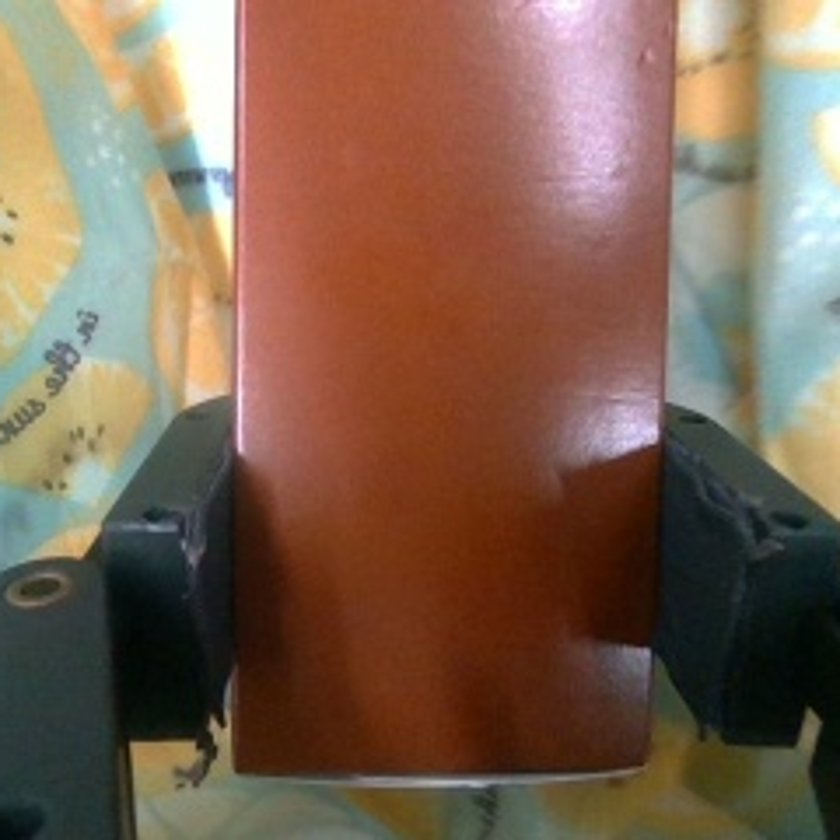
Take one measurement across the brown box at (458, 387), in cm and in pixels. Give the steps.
Physical span: about 4.5 cm
Edge pixels: (238, 386), (661, 389)
Span in the image = sqrt((661 - 238)^2 + (389 - 386)^2) = 423 px
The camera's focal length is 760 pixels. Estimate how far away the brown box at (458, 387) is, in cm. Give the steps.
Depth = focal length * physical span / span in the image = 760 * 4.5 / 423 = 8.1 cm
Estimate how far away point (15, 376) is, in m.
0.096
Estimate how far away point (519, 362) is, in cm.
8.0
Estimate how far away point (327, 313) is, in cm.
7.9
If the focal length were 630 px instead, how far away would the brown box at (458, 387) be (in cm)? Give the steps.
Depth = focal length * physical span / span in the image = 630 * 4.5 / 423 = 6.7 cm
